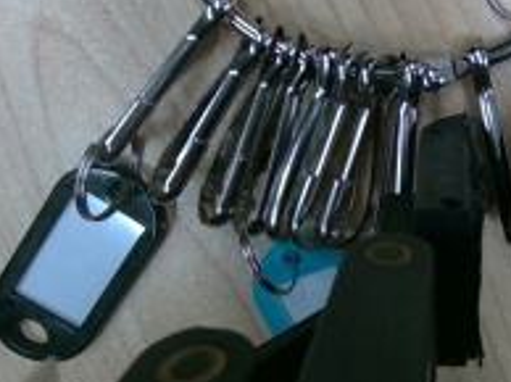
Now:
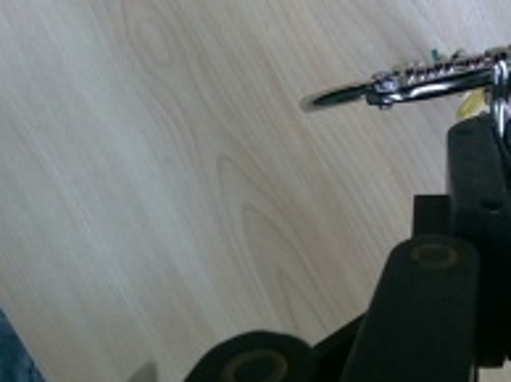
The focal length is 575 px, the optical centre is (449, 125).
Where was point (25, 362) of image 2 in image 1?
out of view
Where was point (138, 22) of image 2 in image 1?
out of view
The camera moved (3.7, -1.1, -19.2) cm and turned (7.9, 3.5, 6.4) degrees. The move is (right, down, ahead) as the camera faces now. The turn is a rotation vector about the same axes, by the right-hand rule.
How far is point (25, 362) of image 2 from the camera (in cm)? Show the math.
Same point in image 1: out of view, so can't triangulate
Depth by eye ≈ 33.3 cm
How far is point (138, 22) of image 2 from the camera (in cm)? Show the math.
Same point in image 1: out of view, so can't triangulate
Depth by eye ≈ 28.2 cm
